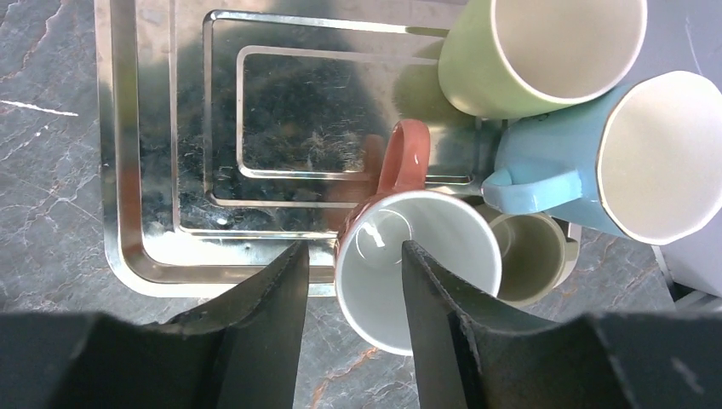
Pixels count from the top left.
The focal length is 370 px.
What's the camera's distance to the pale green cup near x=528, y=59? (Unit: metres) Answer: 0.238 metres
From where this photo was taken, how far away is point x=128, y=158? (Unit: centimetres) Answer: 24.6 centimetres
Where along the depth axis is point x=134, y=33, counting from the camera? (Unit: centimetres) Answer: 23.9 centimetres
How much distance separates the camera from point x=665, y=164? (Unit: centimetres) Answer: 20.2 centimetres
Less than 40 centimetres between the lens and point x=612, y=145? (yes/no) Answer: Yes
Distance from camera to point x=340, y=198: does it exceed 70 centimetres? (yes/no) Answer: No
